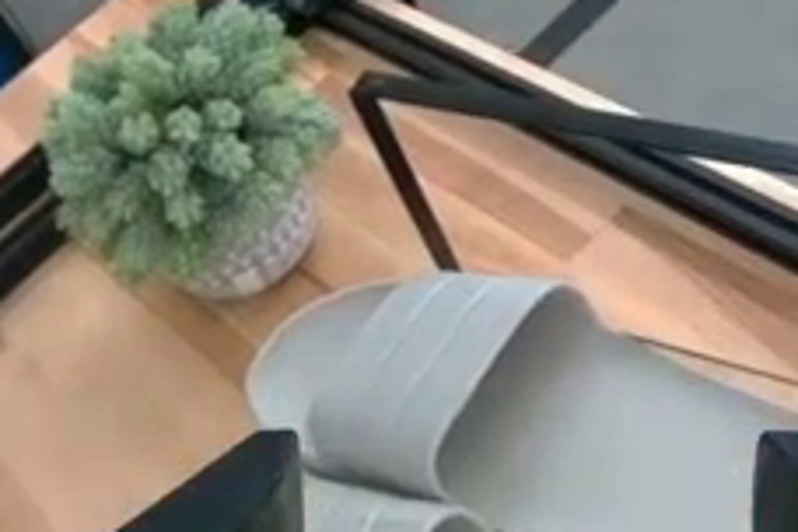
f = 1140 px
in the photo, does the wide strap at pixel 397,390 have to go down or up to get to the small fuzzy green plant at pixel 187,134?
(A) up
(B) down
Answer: A
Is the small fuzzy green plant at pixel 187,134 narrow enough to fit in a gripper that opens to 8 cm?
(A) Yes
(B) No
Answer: B
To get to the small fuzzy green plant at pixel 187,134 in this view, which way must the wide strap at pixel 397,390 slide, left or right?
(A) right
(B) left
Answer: B
